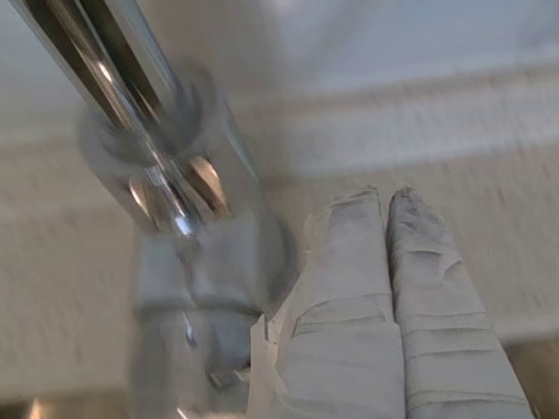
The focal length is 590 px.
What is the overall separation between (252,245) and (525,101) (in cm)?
14.8

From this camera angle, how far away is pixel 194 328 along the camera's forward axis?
0.191 m

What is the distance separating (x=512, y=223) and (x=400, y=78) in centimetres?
8.2

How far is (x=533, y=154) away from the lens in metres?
0.270

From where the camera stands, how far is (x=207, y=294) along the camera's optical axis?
0.624 feet

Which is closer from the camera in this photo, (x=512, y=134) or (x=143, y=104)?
(x=143, y=104)

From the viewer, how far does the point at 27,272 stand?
0.971ft

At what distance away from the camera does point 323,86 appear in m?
0.258

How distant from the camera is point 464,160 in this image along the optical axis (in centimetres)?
27.5

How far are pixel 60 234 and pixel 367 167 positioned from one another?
0.157 meters

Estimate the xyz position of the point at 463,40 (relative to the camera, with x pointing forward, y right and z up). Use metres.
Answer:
(0.240, 0.076, 0.070)

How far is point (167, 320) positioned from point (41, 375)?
117mm

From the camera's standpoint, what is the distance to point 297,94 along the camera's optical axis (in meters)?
0.261

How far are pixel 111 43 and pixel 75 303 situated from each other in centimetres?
17.0

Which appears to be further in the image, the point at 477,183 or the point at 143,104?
the point at 477,183

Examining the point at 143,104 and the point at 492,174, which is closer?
the point at 143,104

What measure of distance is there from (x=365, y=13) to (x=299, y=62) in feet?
0.113

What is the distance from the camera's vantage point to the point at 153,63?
159 millimetres

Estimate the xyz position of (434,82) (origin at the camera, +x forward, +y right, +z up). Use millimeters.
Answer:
(255, 69, 56)

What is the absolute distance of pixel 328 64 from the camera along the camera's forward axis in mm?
249

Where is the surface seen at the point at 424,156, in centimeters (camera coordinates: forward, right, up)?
(27.9, 7.0, 2.5)
